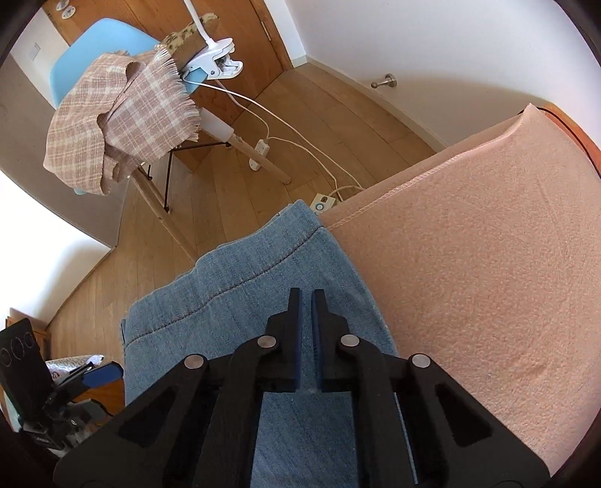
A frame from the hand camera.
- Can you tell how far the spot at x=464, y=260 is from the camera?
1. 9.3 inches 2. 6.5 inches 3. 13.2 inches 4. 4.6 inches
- 4
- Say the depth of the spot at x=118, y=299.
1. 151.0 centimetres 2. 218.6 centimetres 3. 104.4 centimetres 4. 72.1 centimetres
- 4
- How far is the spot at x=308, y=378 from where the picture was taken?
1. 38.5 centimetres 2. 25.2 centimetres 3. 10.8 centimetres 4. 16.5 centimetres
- 3
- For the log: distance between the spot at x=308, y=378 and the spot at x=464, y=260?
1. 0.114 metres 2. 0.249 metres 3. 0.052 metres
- 1
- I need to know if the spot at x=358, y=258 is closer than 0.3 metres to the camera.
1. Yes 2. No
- 1
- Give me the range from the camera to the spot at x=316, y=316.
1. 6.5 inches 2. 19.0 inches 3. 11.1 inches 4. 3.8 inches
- 4
